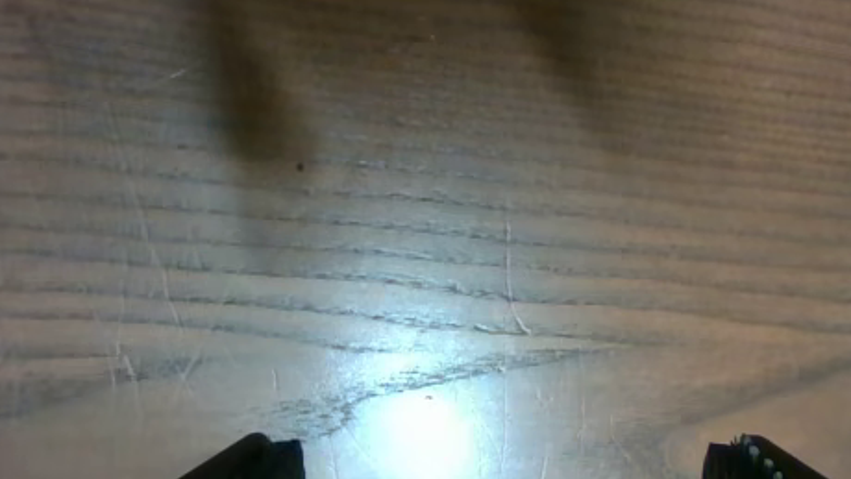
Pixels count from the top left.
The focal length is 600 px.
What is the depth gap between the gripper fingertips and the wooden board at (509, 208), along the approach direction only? Approx. 7.2 cm
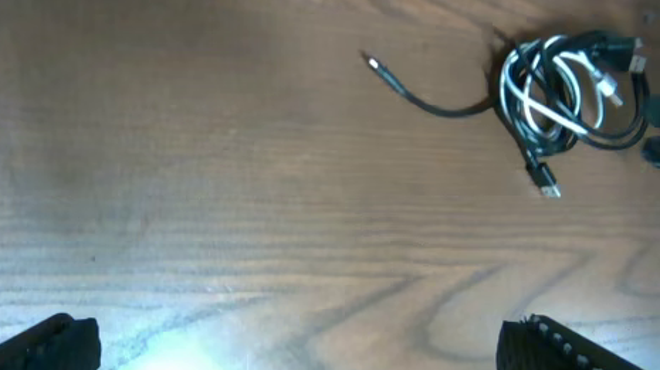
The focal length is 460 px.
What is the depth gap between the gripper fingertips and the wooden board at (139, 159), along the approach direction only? Approx. 15.4 cm
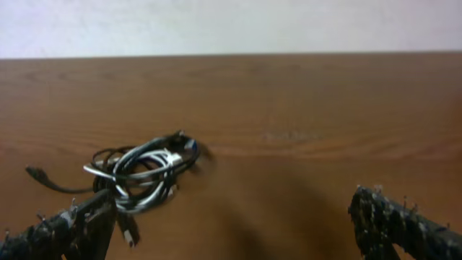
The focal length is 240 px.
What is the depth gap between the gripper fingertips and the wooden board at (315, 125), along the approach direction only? Approx. 26.7 cm
